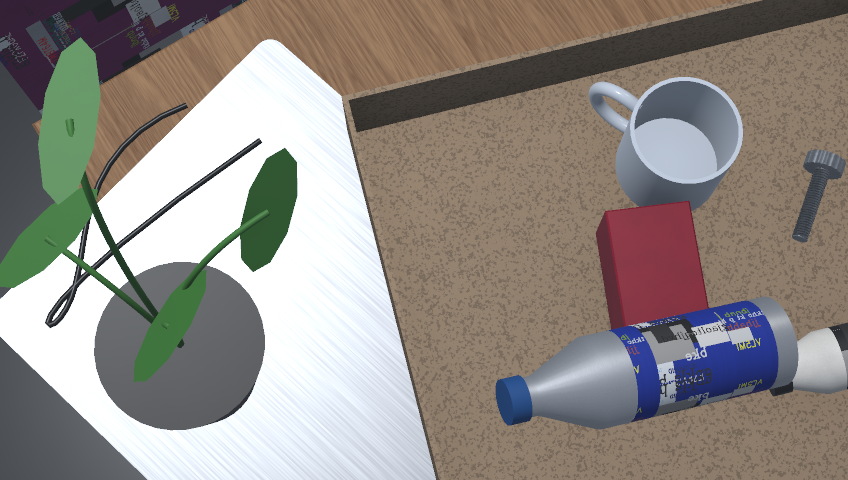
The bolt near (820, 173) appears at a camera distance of 105 cm.
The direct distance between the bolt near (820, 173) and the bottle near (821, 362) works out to 15 cm.
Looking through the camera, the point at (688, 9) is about 111 cm away.
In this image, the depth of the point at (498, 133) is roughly 108 cm.
